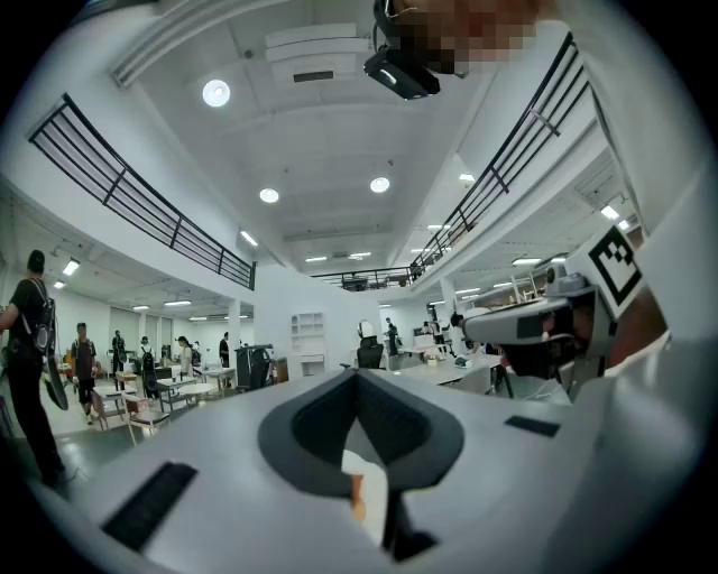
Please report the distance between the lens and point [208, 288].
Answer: 3.012 meters.
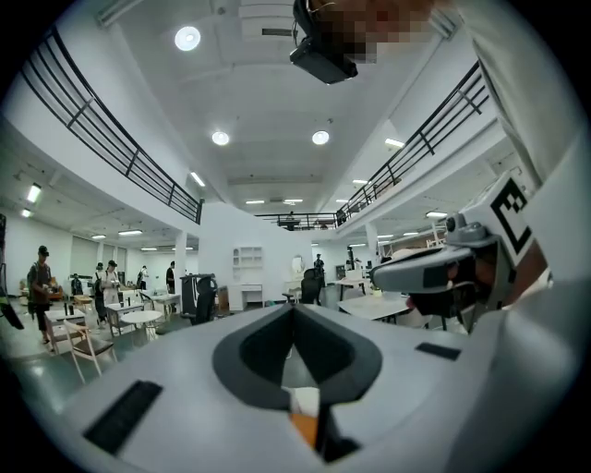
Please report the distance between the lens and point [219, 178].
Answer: 6.024 meters.
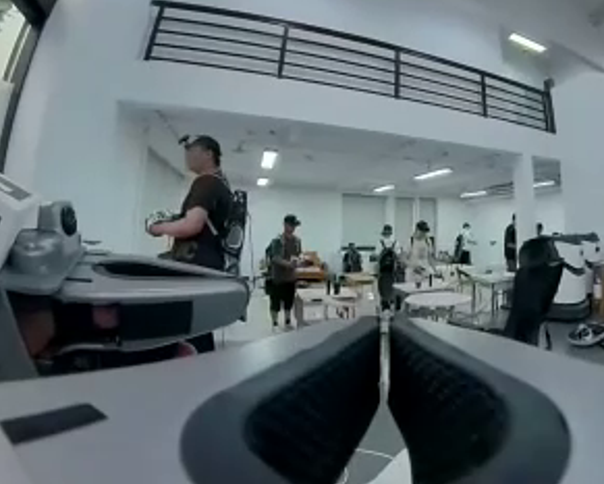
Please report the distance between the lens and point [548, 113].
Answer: 3.822 meters.
